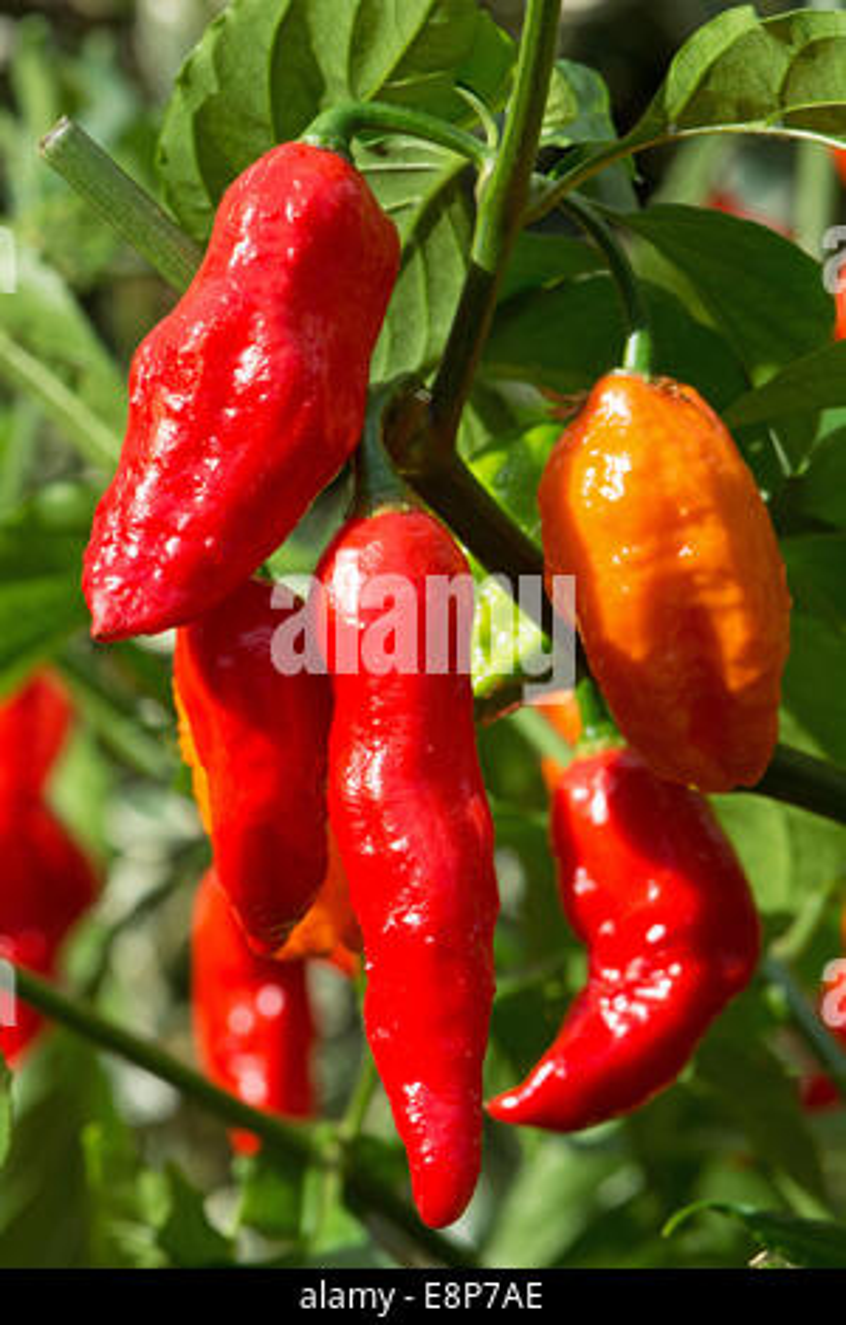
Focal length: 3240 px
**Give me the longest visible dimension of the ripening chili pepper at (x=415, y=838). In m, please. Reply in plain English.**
The estimate for the length of the ripening chili pepper at (x=415, y=838) is 0.08 m.

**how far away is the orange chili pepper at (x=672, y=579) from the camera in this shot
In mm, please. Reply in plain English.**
From the lens, the orange chili pepper at (x=672, y=579) is about 372 mm away.

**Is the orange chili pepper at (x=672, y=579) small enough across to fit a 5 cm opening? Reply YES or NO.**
YES

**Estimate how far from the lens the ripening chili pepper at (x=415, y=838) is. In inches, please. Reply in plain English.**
From where the picture was taken, the ripening chili pepper at (x=415, y=838) is about 14 in away.

